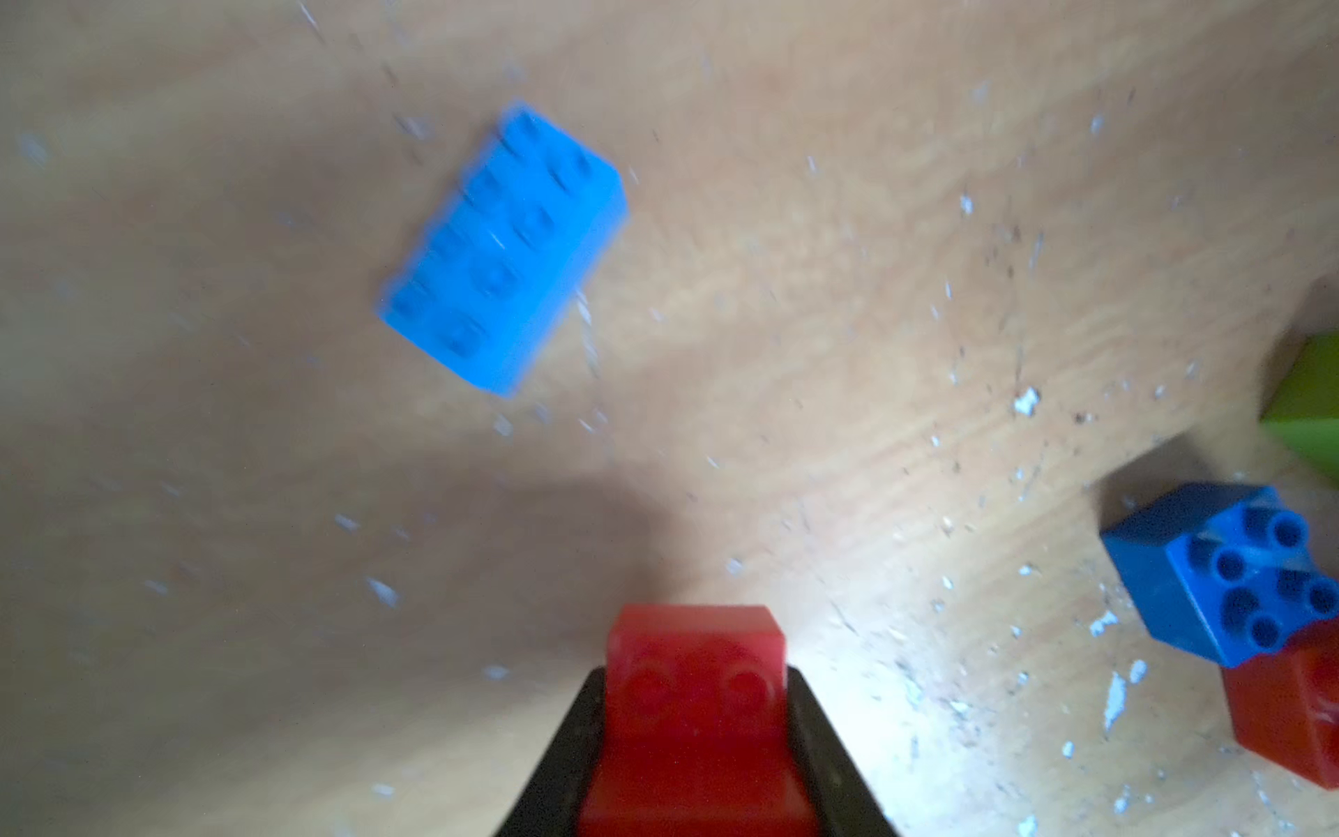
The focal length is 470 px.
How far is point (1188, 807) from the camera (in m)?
0.132
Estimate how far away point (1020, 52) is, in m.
0.142
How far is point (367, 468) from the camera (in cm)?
13.3
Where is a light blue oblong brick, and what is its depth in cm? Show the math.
Pixel: (504, 250)
Edges: (437, 360), (581, 143)
Size in pixels = √((581 - 437)² + (360 - 143)²) = 260 px
Physical size ≈ 6.3 cm
Distance = focal length · physical size / size in pixels = 470 · 6.3 / 260 = 11.4 cm
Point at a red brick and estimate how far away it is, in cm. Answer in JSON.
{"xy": [696, 724], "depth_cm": 7.6}
